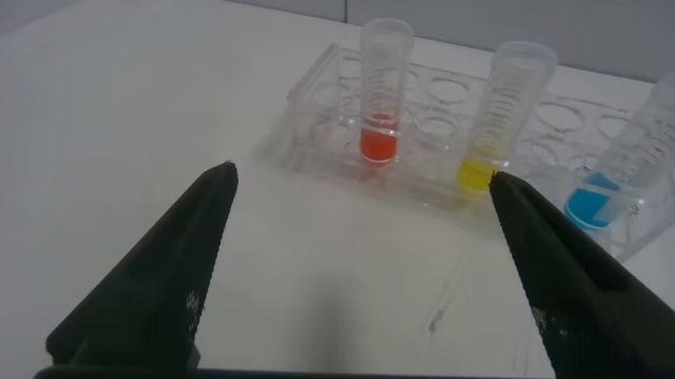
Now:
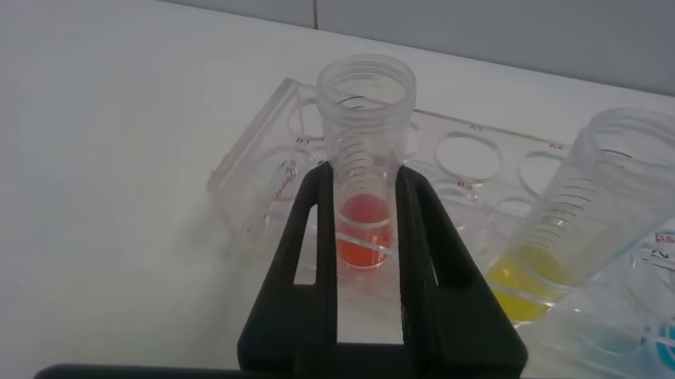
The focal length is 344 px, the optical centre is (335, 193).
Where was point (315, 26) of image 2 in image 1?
[345, 20]
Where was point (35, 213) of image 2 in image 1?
[147, 139]
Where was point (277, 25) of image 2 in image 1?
[312, 20]
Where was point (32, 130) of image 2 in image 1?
[135, 88]
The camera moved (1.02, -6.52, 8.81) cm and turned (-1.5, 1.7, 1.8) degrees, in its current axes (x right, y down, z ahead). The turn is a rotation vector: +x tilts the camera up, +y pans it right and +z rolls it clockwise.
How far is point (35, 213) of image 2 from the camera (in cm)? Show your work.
Match in image 1: (147, 139)
Lens distortion: small
Without the rotation = (147, 139) rotated by (1.5, -1.7, -1.8) degrees = (131, 135)
Parallax in x = 131 - 35 = 96 px
Pixels from centre = 131 - 335 = -204 px
Depth = (focal length × move right - pixels from centre × move ahead) / parallax = (344 × 1.02 - (-204) × 8.81) / 96 = (350.88 - (-1797.24)) / 96 = 2148.12 / 96 = 22.4 cm
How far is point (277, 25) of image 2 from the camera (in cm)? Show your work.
Match in image 1: (312, 20)
Lens distortion: small
Without the rotation = (312, 20) rotated by (1.5, -1.7, -1.8) degrees = (296, 9)
Parallax in x = 296 - 277 = 19 px
Pixels from centre = 296 - 335 = -39 px
Depth = (focal length × move right - pixels from centre × move ahead) / parallax = (344 × 1.02 - (-39) × 8.81) / 19 = (350.88 - (-343.59)) / 19 = 694.47 / 19 = 36.6 cm
